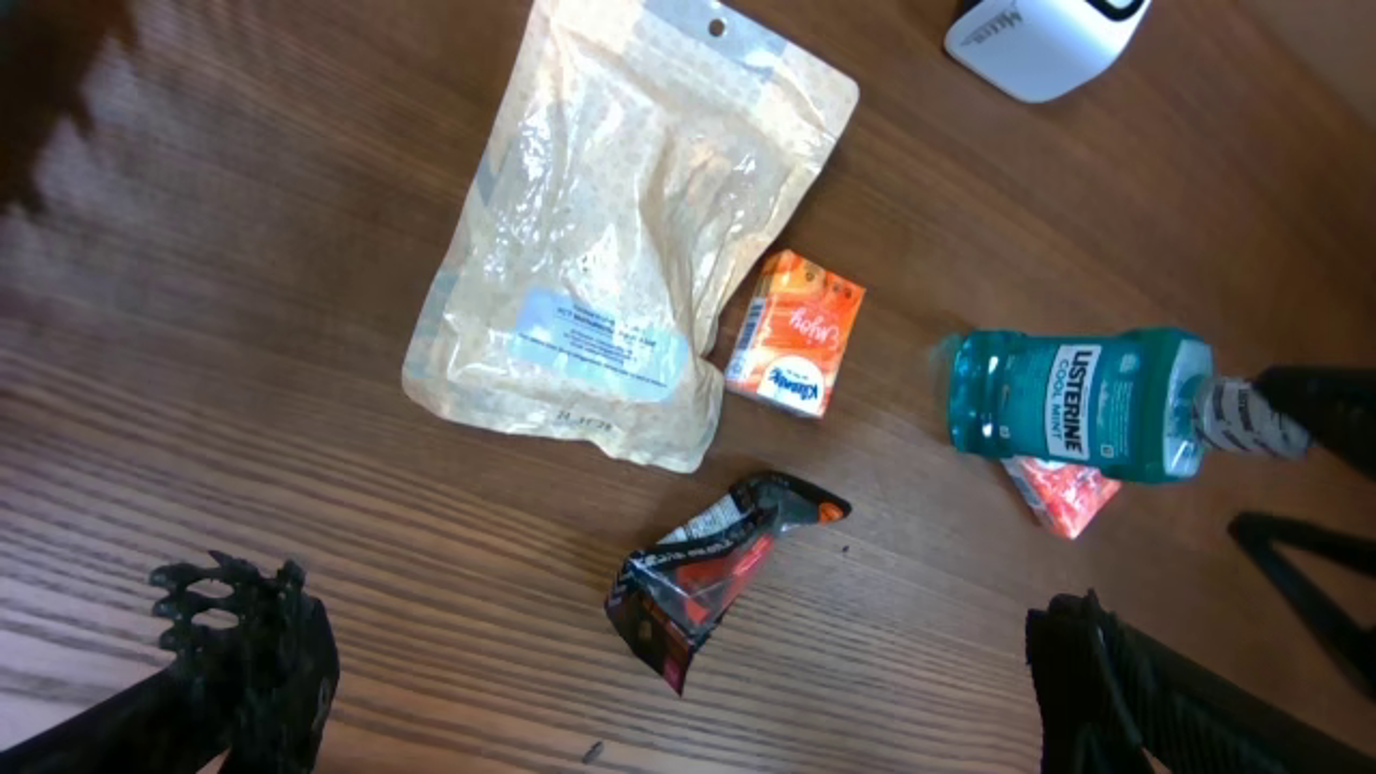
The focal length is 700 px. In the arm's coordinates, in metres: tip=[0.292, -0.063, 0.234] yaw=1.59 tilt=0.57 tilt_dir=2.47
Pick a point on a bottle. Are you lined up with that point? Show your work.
Bottle: at (1114, 405)
Spot straight below the gripper: (488, 444)
Error right in the picture ≈ 0.278 m
Error up in the picture ≈ 0.021 m
Picture right, in the arm's axes = (cos(yaw), sin(yaw)) = (cos(1.59), sin(1.59)) = (-0.019, 1.000)
Picture up, in the arm's axes = (-sin(yaw), cos(yaw)) = (-1.000, -0.019)
Move = error right × picture right + error up × picture up = 0.278 × (-0.019, 1.000) + 0.021 × (-1.000, -0.019) = (-0.026, 0.278) m
Target = tip + move = (0.292, -0.063) + (-0.026, 0.278) = (0.266, 0.215) m
Length of the move = √((-0.026)² + 0.278²) = 0.279 m
Lined up (within 0.02 m)? 0.279 ≥ 0.02, so no
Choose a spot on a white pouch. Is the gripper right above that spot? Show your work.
White pouch: at (671, 117)
Spot straight below the gripper: (488, 444)
Error right in the picture ≈ 0.078 m
Error up in the picture ≈ 0.152 m
Picture right, in the arm's axes = (cos(yaw), sin(yaw)) = (cos(1.59), sin(1.59)) = (-0.019, 1.000)
Picture up, in the arm's axes = (-sin(yaw), cos(yaw)) = (-1.000, -0.019)
Move = error right × picture right + error up × picture up = 0.078 × (-0.019, 1.000) + 0.152 × (-1.000, -0.019) = (-0.153, 0.075) m
Target = tip + move = (0.292, -0.063) + (-0.153, 0.075) = (0.139, 0.012) m
Length of the move = √((-0.153)² + 0.075²) = 0.170 m
Lined up (within 0.02 m)? 0.170 ≥ 0.02, so no
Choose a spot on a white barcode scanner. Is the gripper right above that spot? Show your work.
White barcode scanner: at (1039, 44)
Spot straight below the gripper: (488, 444)
Error right in the picture ≈ 0.292 m
Error up in the picture ≈ 0.219 m
Picture right, in the arm's axes = (cos(yaw), sin(yaw)) = (cos(1.59), sin(1.59)) = (-0.019, 1.000)
Picture up, in the arm's axes = (-sin(yaw), cos(yaw)) = (-1.000, -0.019)
Move = error right × picture right + error up × picture up = 0.292 × (-0.019, 1.000) + 0.219 × (-1.000, -0.019) = (-0.225, 0.288) m
Target = tip + move = (0.292, -0.063) + (-0.225, 0.288) = (0.067, 0.225) m
Length of the move = √((-0.225)² + 0.288²) = 0.365 m
Lined up (within 0.02 m)? 0.365 ≥ 0.02, so no
